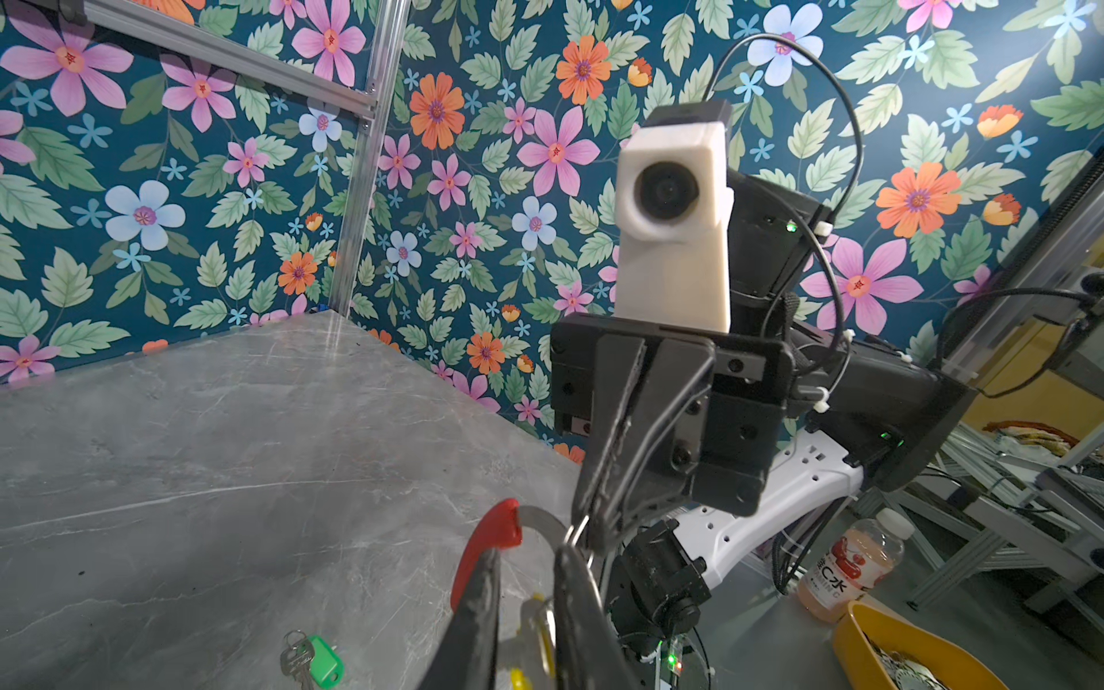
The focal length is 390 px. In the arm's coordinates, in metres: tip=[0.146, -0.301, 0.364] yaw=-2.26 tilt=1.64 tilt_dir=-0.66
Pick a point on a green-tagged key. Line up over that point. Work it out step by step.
Green-tagged key: at (317, 659)
Where the gripper would land: below the image
Offset right in the image ≈ -0.070 m
Offset up in the image ≈ 0.156 m
Image right, in the arm's axes = (cos(yaw), sin(yaw)) = (cos(-2.26), sin(-2.26)) = (-0.636, -0.772)
Image up, in the arm's axes = (-sin(yaw), cos(yaw)) = (0.772, -0.636)
Move = offset right · image right + offset up · image up = -0.070 · (-0.636, -0.772) + 0.156 · (0.772, -0.636) = (0.165, -0.045) m
Target = tip + move = (0.146, -0.301) + (0.165, -0.045) = (0.311, -0.346) m
Distance to move = √(0.165² + (-0.045)²) = 0.171 m
Lined up before the move (within 0.02 m)? 0.171 ≥ 0.02, so no
